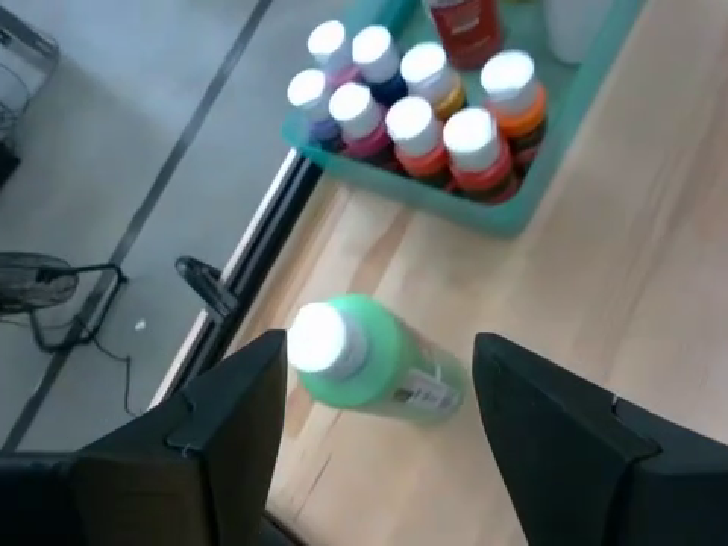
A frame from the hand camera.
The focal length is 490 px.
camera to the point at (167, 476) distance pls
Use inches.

1.9

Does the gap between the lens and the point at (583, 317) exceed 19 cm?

yes

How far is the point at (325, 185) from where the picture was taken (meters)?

0.408

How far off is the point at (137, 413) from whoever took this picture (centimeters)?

147.5

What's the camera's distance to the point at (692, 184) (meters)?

0.303

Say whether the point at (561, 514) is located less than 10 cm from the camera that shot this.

yes

